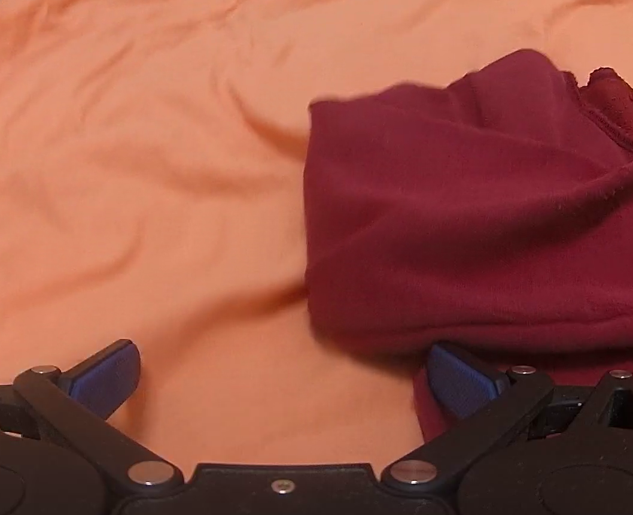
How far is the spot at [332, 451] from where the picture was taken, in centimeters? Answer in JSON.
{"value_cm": 13.4}
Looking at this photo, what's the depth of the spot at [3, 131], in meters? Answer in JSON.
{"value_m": 0.337}
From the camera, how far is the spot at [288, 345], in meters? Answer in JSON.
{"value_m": 0.170}
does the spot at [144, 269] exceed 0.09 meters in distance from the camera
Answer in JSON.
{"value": true}
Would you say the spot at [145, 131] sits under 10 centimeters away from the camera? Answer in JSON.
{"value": false}
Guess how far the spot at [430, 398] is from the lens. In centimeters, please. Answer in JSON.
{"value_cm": 13.9}
